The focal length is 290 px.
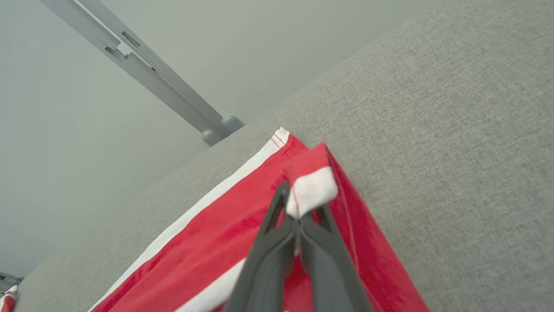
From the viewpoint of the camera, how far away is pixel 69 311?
31.6 centimetres

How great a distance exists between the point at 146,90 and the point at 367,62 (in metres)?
0.536

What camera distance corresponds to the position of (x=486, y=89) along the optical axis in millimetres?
183

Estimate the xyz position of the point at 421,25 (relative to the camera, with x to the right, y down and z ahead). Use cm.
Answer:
(13.5, -12.2, 27.0)

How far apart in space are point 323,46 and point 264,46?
0.125m

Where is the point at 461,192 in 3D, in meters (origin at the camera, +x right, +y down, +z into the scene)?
(0.099, 0.020, 0.152)

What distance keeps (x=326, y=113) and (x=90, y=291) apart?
1.039 feet

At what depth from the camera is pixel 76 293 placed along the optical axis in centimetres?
33.3

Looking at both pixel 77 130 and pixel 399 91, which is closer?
pixel 399 91

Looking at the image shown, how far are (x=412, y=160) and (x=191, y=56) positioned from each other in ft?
1.793

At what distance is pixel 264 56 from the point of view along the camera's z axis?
628 mm

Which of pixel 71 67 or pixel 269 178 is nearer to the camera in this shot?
pixel 269 178

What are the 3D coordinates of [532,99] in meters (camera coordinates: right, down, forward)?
(0.147, -0.032, 0.161)

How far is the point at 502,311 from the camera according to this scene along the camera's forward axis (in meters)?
0.114

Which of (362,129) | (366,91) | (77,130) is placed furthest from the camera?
(77,130)

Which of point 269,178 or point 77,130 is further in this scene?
point 77,130

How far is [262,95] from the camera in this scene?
27.14 inches

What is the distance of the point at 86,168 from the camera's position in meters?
0.791

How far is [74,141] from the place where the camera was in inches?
28.77

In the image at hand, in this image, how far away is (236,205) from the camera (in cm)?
24.1

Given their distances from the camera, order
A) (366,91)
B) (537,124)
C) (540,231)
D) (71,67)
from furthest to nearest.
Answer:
(71,67)
(366,91)
(537,124)
(540,231)

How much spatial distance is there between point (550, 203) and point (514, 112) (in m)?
0.061

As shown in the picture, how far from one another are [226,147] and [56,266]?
0.338 m
